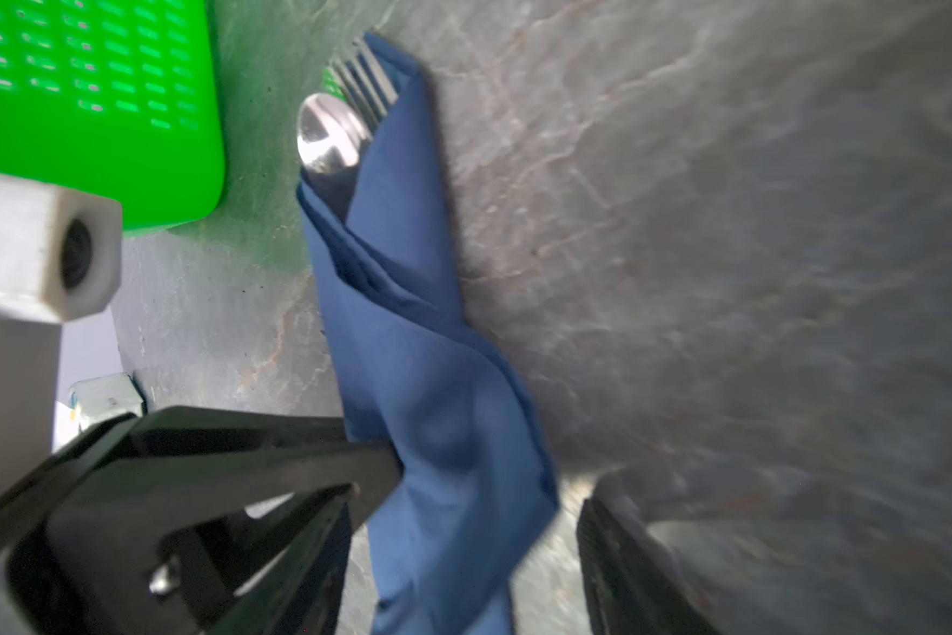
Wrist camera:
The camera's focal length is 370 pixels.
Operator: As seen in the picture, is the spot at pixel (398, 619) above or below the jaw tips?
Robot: Below.
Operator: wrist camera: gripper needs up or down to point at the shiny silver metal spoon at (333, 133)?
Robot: Up.
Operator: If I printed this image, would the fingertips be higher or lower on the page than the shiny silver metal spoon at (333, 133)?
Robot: Lower.
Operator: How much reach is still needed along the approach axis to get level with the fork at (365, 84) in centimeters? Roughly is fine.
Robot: 9 cm.
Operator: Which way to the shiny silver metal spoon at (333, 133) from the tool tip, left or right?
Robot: Left.
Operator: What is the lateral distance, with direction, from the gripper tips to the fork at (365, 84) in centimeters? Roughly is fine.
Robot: Left: 3 cm.
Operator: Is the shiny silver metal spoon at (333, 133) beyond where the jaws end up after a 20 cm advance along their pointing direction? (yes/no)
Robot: No.
